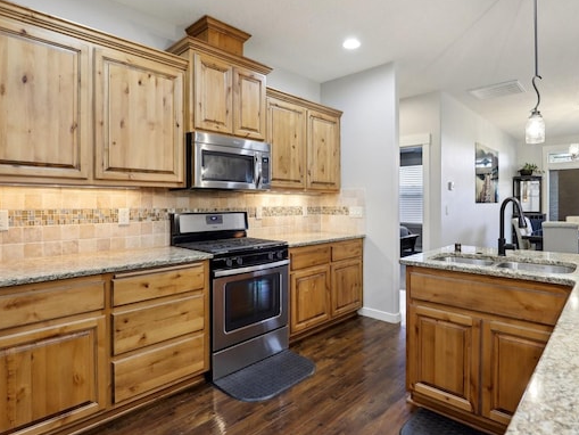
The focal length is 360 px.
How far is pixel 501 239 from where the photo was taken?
7.07 feet

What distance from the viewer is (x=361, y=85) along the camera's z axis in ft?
12.5

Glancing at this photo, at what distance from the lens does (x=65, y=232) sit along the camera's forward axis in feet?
7.79

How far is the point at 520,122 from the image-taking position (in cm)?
625

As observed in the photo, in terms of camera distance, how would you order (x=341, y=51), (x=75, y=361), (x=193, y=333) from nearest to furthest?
(x=75, y=361) < (x=193, y=333) < (x=341, y=51)

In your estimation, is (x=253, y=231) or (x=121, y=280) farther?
(x=253, y=231)

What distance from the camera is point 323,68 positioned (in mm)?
3732

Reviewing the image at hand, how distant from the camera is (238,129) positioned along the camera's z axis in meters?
2.88

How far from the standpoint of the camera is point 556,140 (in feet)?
24.5

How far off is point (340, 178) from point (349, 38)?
1.49 meters

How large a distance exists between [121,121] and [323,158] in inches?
82.6

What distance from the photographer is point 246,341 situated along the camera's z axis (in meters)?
2.67

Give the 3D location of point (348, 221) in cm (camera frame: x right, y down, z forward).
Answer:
(67, 4, 397)

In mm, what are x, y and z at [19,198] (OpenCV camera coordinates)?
(-1633, -116, 2209)

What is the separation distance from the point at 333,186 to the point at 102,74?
245cm

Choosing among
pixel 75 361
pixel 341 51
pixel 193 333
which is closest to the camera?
pixel 75 361

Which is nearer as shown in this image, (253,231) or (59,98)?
(59,98)

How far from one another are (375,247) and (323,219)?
76 centimetres

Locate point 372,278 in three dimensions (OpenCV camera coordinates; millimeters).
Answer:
(882, 641, 3763)

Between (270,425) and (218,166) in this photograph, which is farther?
(218,166)

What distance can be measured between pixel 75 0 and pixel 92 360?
7.46ft

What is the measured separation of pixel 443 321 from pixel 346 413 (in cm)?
79

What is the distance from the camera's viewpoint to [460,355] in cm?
193
